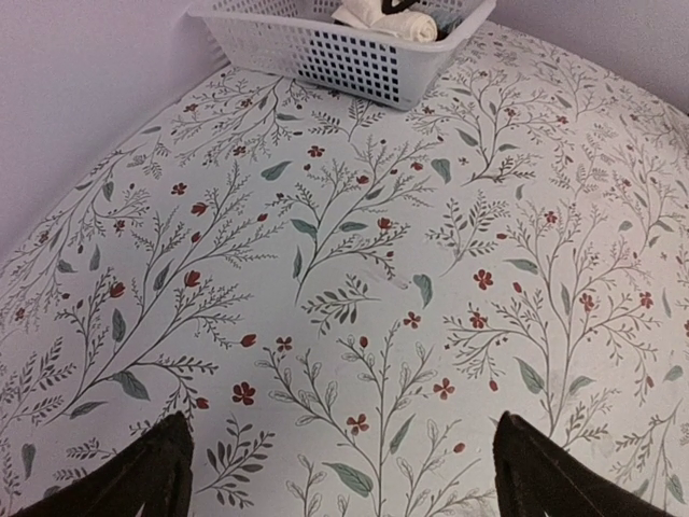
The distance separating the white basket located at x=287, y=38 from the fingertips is 15.3 in.
